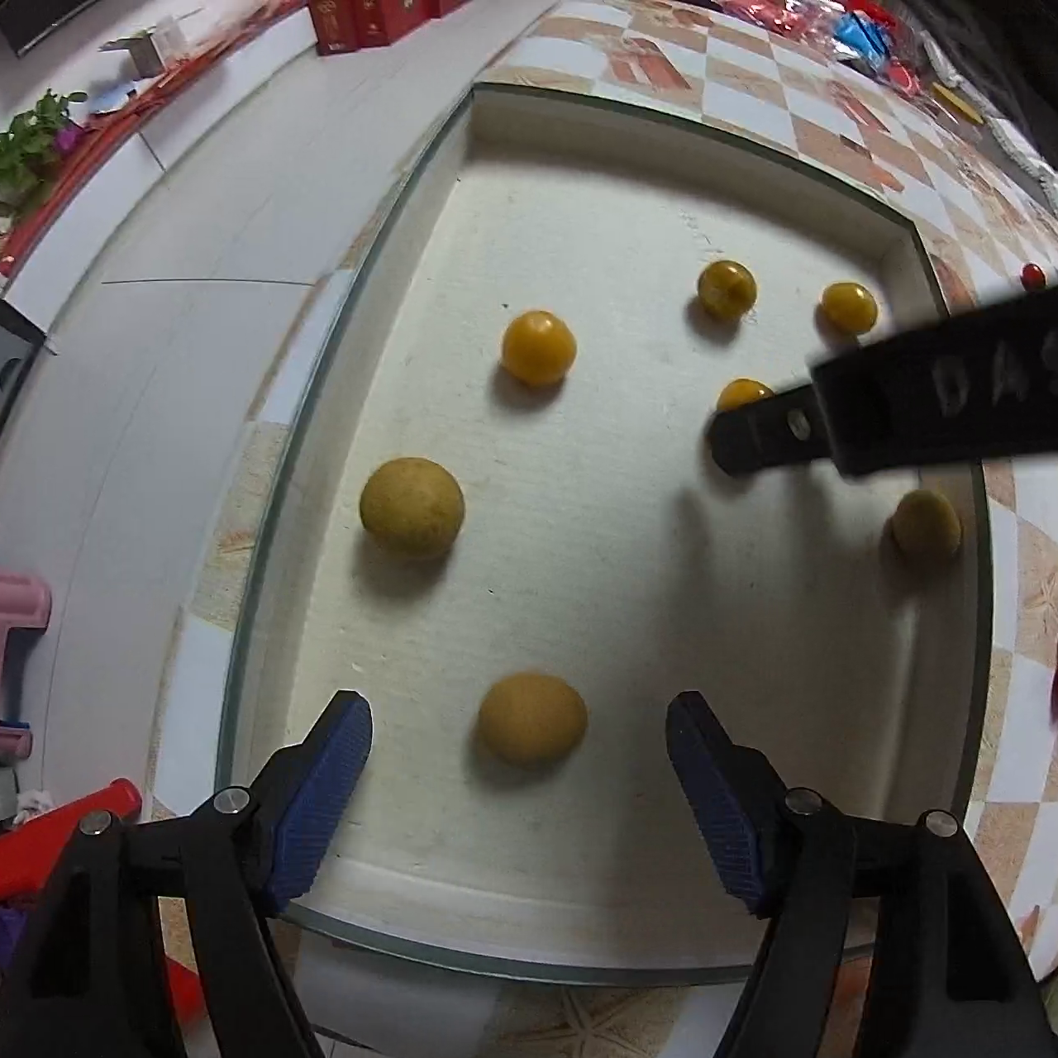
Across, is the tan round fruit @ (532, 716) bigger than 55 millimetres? No.
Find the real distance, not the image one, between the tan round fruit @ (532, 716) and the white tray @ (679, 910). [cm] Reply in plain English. The real-world distance between the tan round fruit @ (532, 716) and the white tray @ (679, 910) is approximately 8.4 centimetres.
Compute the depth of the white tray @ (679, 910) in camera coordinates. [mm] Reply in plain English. The white tray @ (679, 910) lies at roughly 124 millimetres from the camera.
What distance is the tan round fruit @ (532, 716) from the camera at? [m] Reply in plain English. From the lens, the tan round fruit @ (532, 716) is about 0.114 metres away.
